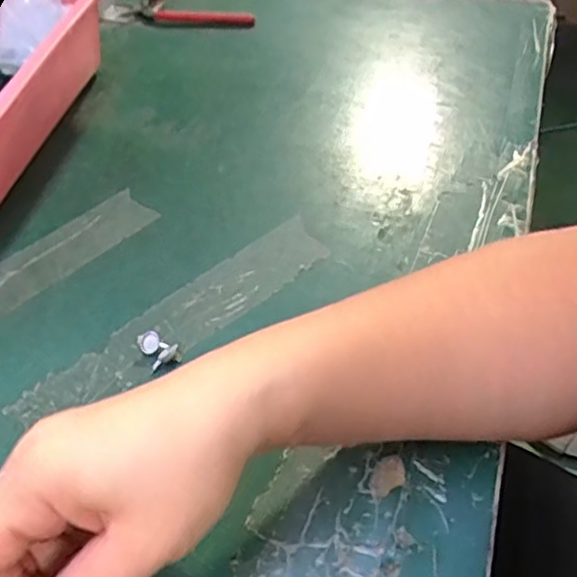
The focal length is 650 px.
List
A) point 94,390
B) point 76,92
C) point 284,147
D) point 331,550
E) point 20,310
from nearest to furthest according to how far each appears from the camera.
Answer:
point 331,550
point 94,390
point 20,310
point 284,147
point 76,92

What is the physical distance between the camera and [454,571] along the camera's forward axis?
0.268 m

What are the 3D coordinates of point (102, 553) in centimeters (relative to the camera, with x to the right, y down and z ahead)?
(-6.3, 8.9, 22.2)

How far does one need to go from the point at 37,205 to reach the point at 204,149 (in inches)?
4.91

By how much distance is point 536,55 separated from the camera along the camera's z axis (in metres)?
0.520

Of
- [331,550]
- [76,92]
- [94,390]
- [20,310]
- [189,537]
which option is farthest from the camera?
[76,92]

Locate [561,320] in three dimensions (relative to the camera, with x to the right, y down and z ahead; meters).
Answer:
(0.114, 0.013, 0.269)

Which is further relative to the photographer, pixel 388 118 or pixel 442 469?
pixel 388 118

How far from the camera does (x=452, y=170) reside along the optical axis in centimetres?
44.4

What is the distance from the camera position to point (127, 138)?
50.0cm

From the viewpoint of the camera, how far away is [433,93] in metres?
0.508

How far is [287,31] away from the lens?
0.590 m

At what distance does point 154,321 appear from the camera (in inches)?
14.69

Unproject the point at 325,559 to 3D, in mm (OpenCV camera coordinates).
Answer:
(16, 114, 277)

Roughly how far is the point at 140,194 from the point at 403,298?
24.1cm

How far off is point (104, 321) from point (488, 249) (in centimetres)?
21.7

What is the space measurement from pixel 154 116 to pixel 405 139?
0.200 metres

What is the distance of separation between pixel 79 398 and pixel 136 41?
1.269 feet

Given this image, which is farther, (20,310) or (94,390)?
(20,310)

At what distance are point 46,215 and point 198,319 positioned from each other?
0.491 feet

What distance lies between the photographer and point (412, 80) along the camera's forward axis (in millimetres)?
519

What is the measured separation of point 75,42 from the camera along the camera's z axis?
51.1 centimetres

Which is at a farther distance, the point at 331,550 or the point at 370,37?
the point at 370,37
